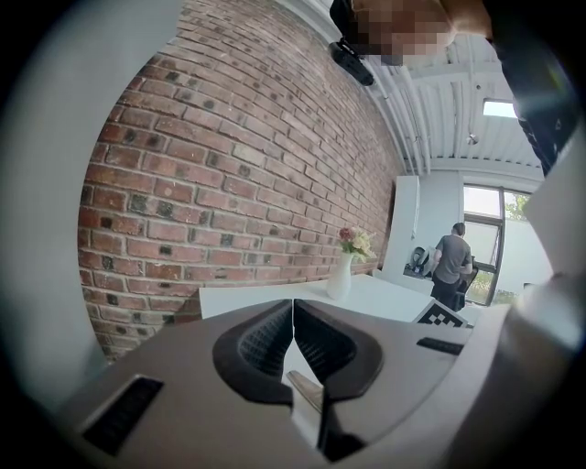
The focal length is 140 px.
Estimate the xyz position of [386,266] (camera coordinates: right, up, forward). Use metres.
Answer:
(1.128, -0.406, 1.460)

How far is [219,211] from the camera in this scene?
0.408 m

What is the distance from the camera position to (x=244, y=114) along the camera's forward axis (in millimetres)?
388

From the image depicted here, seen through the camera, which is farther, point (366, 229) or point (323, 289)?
point (366, 229)

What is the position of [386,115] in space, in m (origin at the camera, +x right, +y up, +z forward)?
(1.198, 1.489, 1.254)

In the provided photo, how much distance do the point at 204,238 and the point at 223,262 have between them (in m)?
0.104

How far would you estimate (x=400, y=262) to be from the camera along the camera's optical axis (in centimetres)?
135.8

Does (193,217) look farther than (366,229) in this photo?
No

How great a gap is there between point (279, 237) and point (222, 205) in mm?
259

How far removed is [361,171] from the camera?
95.1 cm

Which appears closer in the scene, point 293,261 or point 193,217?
point 193,217

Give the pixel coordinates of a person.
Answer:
(450, 262)

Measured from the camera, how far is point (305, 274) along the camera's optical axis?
0.710m

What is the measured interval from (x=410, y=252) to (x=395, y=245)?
100.8 centimetres

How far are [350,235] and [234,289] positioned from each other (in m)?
0.479

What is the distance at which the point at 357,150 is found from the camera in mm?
888

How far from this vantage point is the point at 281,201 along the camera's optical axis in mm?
550

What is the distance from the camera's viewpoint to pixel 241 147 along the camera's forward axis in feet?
1.351
